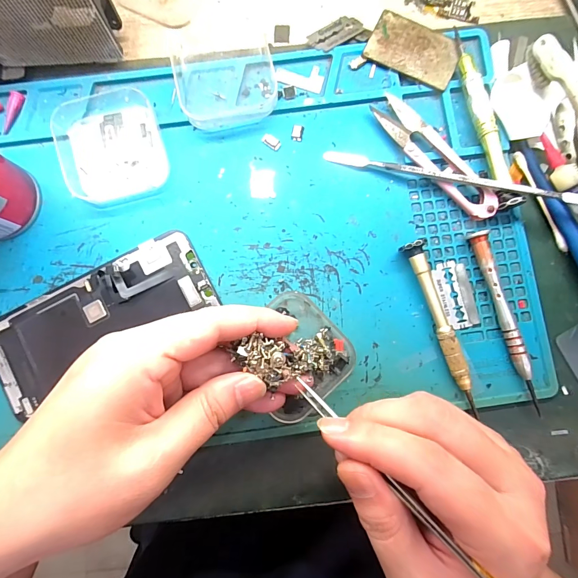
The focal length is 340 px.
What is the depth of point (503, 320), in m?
0.203
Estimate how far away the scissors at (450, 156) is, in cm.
21.7
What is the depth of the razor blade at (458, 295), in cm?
21.2
